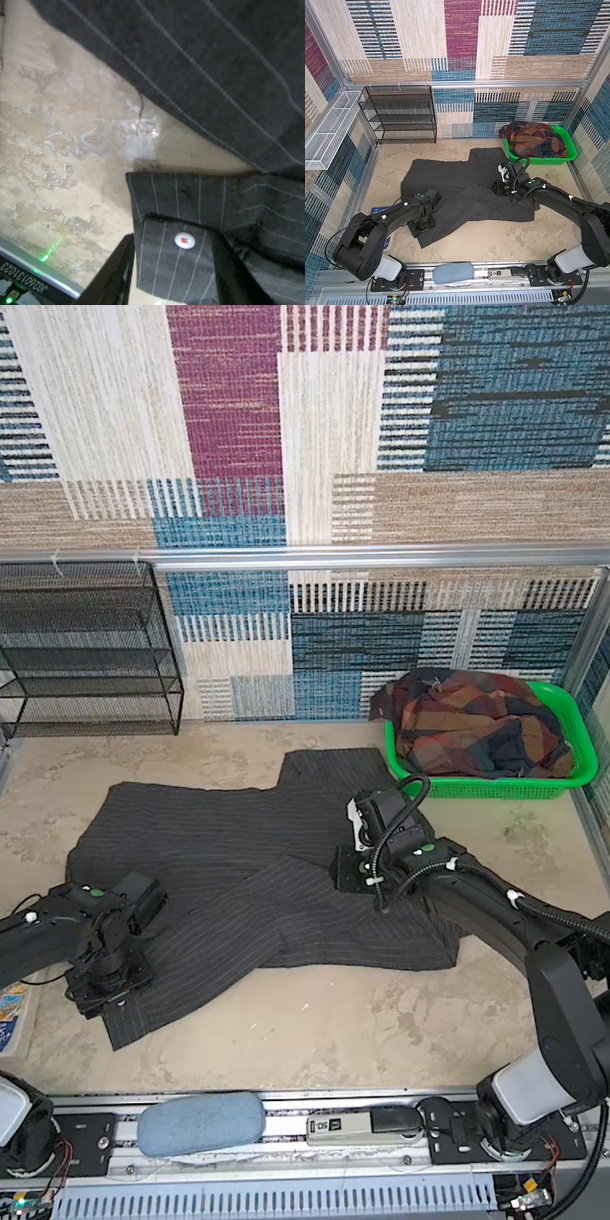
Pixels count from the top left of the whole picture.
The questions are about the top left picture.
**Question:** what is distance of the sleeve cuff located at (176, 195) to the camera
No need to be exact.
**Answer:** Depth: 3 inches.

